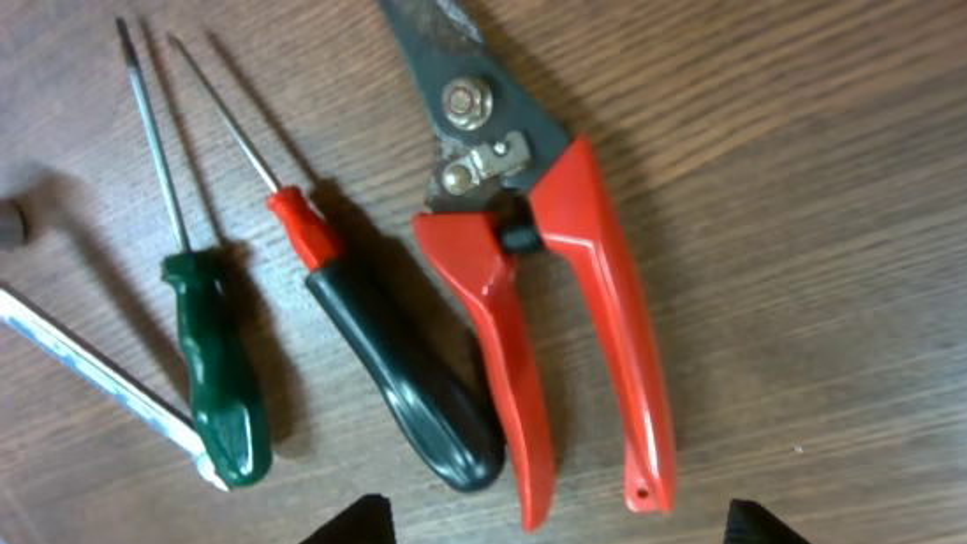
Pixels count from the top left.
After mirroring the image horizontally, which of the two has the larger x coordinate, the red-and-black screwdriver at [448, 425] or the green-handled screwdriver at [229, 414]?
the green-handled screwdriver
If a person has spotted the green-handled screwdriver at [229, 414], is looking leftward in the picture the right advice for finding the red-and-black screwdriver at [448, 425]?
no
